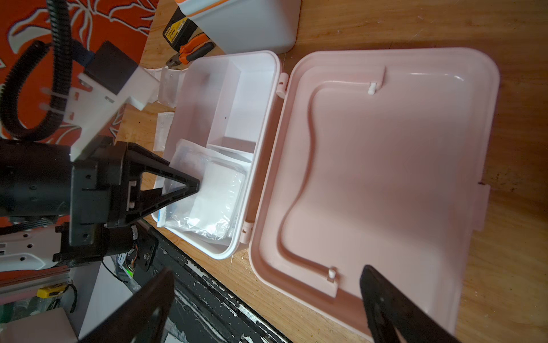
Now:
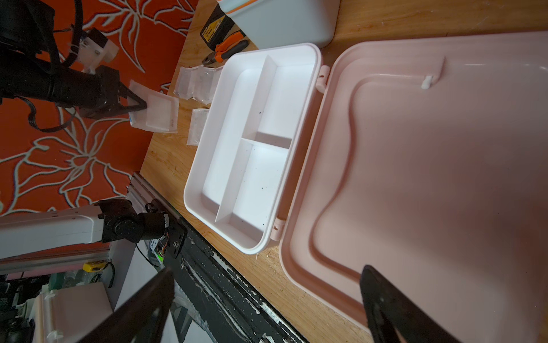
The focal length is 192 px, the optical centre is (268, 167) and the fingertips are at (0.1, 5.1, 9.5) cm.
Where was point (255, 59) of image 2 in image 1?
[218, 65]
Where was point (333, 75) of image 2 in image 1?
[292, 81]
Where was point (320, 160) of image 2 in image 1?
[284, 161]
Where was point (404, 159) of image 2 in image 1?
[357, 157]
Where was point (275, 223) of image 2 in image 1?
[243, 226]
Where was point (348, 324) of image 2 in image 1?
[320, 314]
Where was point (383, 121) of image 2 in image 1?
[338, 123]
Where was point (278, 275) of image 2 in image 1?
[253, 276]
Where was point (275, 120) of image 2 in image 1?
[240, 125]
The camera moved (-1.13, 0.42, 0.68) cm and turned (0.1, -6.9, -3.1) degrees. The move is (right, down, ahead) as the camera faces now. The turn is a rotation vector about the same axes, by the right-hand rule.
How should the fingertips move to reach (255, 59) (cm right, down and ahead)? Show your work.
Match in image 1: (218, 65)
Lens distortion: small
With the camera's turn undone = (218, 65) rotated by (-0.1, 6.9, 3.1) degrees = (247, 66)
Disparity in x = 247 − 255 = -8 px, too small to triangulate
Depth by eye ≈ 26.6 cm
Right of the camera ≈ -1.8 cm
Down from the camera ≈ -13.9 cm
Offset = (right, down, depth) − fingertips = (-1.8, -13.9, 26.6) − (0.1, 5.1, 9.5) = (-1.9, -19.0, 17.1) cm
If I closed now, would that point be between the fingertips? no
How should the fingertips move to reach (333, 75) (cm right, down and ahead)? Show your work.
Match in image 1: (292, 81)
Lens distortion: small, but non-square pixels can throw off triangulation
Depth by eye ≈ 19.2 cm
Right of the camera ≈ 6.5 cm
Down from the camera ≈ -8.6 cm
Offset = (right, down, depth) − fingertips = (6.5, -8.6, 19.2) − (0.1, 5.1, 9.5) = (6.4, -13.7, 9.7) cm
If I closed now, would that point be between the fingertips? no
